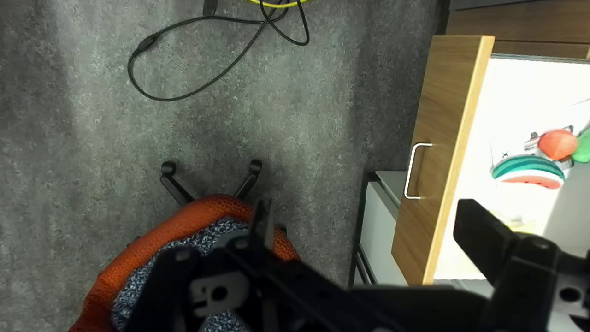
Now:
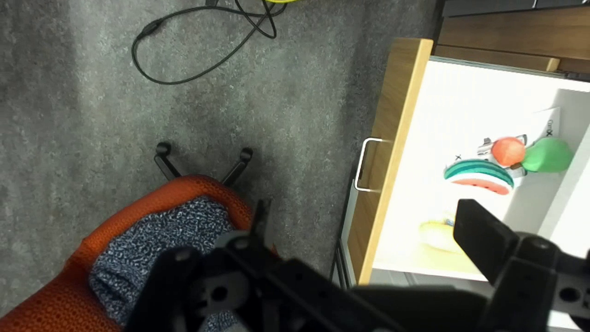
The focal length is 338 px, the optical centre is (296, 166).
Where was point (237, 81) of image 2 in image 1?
[240, 91]
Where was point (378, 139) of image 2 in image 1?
[427, 144]
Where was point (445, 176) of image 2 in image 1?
[494, 175]
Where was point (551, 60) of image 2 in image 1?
[589, 47]
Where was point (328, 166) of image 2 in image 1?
[340, 170]
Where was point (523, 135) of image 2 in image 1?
[570, 126]
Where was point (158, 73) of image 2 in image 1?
[157, 90]
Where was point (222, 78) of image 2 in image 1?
[225, 89]
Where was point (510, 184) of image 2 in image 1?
[562, 178]
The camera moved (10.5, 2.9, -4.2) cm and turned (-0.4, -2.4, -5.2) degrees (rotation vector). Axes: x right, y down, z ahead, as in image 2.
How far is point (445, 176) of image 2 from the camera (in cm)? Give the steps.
In image 1: (494, 175)
Lens distortion: small
Without the rotation = (494, 175) rotated by (0.4, 2.4, 5.2) degrees = (512, 192)
Shift in x = 512 − 445 = 67 px
Pixels from centre = 512 − 296 = 216 px
Depth = (focal length × move right − pixels from centre × move ahead) / shift = (338 × 10.5 − 216 × (-4.2)) / 67 = (3549 − (-907.2)) / 67 = 4456.2 / 67 = 66.5 cm
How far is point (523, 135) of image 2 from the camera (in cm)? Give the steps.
In image 1: (570, 126)
Lens distortion: small
Without the rotation = (570, 126) rotated by (0.4, 2.4, 5.2) degrees = (597, 149)
Shift in x = 597 − 523 = 74 px
Pixels from centre = 597 − 296 = 301 px
Depth = (focal length × move right − pixels from centre × move ahead) / shift = (338 × 10.5 − 301 × (-4.2)) / 74 = (3549 − (-1264.2)) / 74 = 4813.2 / 74 = 65.0 cm
